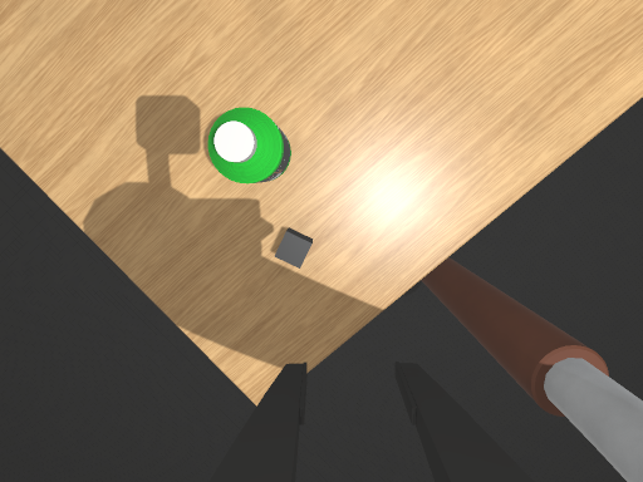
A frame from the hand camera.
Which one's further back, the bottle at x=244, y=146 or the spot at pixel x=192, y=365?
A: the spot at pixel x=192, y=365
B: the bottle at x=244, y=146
A: the spot at pixel x=192, y=365

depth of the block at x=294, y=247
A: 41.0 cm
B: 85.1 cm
A: 41.0 cm

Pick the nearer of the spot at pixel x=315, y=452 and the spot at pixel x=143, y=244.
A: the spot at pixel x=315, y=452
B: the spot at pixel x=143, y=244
B: the spot at pixel x=143, y=244

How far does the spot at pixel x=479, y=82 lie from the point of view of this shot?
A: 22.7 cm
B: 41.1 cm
B: 41.1 cm

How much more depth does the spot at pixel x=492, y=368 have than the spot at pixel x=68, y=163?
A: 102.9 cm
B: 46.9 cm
A: 102.9 cm

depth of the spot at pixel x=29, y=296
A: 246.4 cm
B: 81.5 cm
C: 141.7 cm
C: 141.7 cm

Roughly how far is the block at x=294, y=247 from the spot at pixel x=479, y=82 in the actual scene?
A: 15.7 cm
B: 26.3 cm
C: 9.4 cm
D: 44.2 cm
B: 26.3 cm

